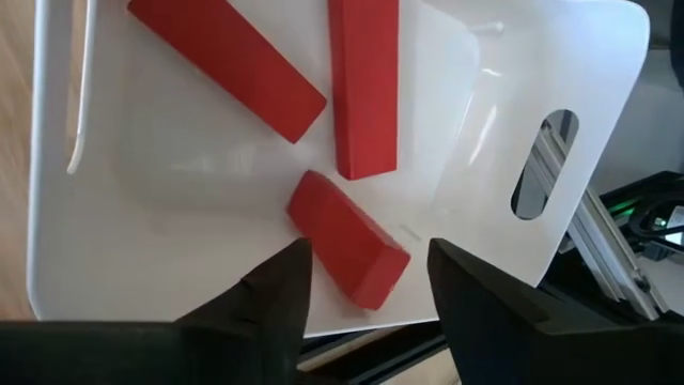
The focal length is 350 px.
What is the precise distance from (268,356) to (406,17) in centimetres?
17.4

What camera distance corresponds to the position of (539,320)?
0.061 m

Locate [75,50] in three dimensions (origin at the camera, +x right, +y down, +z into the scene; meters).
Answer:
(-0.098, -0.053, 0.124)

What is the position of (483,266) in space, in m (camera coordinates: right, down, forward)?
(0.034, 0.017, 0.085)

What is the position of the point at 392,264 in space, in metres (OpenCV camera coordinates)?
(0.020, 0.028, 0.142)

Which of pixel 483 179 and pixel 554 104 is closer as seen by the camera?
pixel 554 104

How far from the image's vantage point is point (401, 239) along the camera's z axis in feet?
0.691

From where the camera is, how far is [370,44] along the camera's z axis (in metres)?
0.157

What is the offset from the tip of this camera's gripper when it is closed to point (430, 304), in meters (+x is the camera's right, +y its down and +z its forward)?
(0.031, 0.033, 0.055)

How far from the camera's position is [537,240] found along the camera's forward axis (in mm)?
199

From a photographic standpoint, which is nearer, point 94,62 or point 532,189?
point 94,62

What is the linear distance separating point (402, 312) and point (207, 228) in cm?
10.3

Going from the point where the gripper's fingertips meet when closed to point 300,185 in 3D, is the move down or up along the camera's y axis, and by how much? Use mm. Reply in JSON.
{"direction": "up", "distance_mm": 25}

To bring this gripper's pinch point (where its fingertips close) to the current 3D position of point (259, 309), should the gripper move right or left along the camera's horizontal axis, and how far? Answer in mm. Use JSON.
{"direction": "left", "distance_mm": 26}

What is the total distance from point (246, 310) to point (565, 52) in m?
0.194

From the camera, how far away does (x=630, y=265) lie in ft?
0.730

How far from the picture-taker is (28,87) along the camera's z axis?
0.123 m

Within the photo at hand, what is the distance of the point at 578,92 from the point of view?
183 mm

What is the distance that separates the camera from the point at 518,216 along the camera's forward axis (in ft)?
0.684

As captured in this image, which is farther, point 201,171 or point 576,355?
point 201,171

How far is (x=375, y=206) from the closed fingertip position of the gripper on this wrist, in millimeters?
104

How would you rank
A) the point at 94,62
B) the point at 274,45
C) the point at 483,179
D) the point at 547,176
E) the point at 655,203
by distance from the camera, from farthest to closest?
the point at 655,203
the point at 483,179
the point at 547,176
the point at 274,45
the point at 94,62

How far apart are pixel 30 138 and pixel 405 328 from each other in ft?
0.839

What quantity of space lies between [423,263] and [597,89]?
12.8cm

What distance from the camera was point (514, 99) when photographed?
208 millimetres

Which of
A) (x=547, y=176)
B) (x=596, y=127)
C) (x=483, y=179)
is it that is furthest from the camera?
(x=483, y=179)

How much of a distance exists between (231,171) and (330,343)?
5.18 inches
